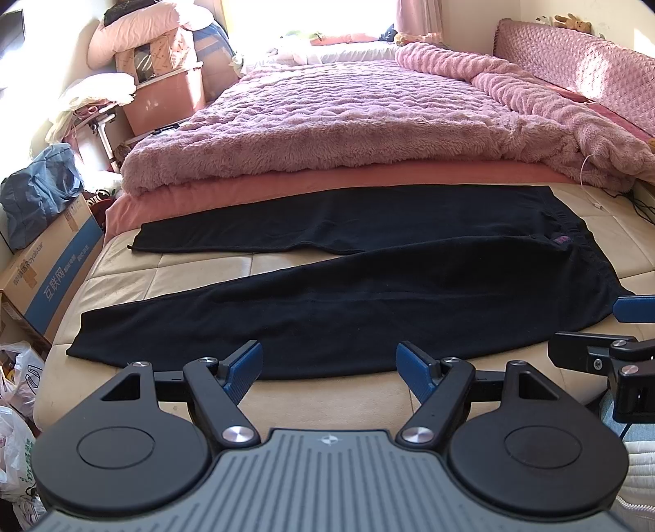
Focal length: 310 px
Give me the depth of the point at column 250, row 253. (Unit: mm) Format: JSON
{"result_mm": 492}

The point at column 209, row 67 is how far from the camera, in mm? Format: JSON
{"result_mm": 1734}

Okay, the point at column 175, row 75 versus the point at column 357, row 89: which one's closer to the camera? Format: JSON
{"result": "point at column 357, row 89"}

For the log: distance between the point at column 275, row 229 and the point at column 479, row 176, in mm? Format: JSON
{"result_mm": 469}

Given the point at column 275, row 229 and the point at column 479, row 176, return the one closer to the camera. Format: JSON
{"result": "point at column 275, row 229"}

